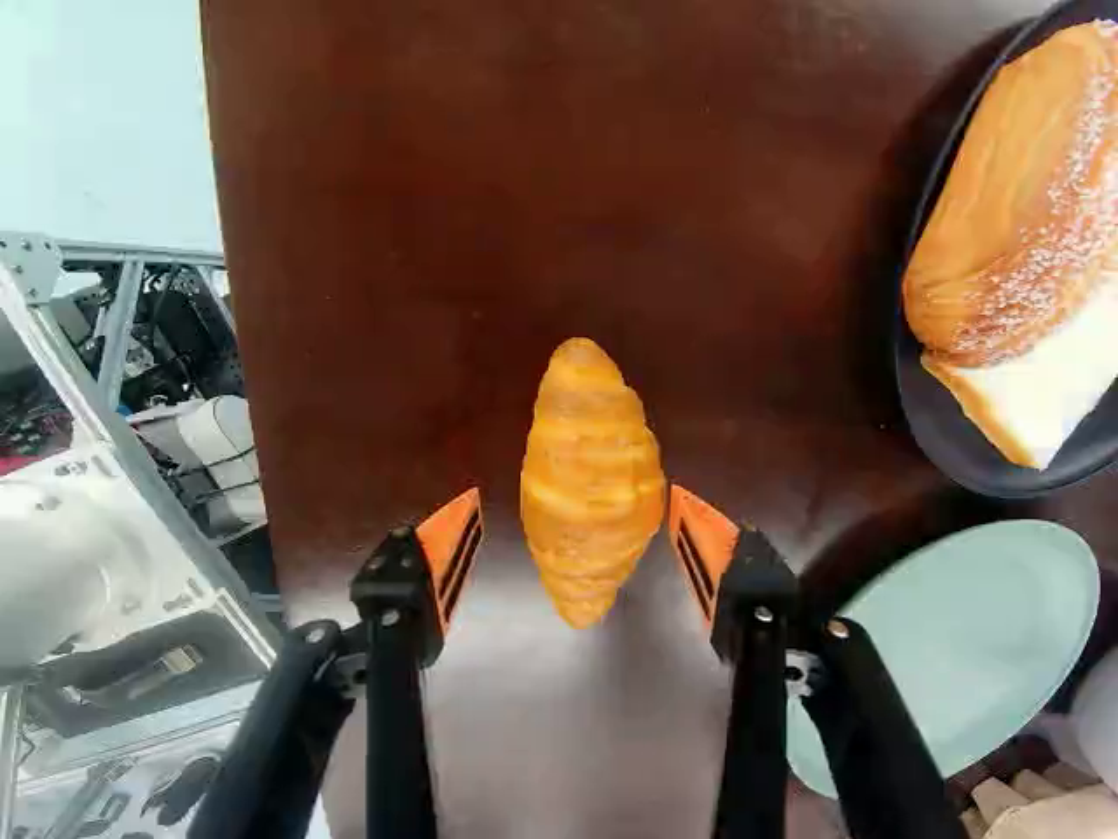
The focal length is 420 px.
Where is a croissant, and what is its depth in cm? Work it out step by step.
Pixel: (594, 474)
Endpoints: (519, 483), (666, 483)
Span in pixels = 666 - 519 = 147 px
Physical span: about 6.6 cm
Distance from the camera = focal length * physical span / span in pixels = 420 * 6.6 / 147 = 18.9 cm
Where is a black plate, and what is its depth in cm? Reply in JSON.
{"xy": [959, 451], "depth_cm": 24.2}
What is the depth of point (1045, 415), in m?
0.22
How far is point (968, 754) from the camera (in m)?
0.34
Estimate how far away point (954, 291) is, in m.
0.17
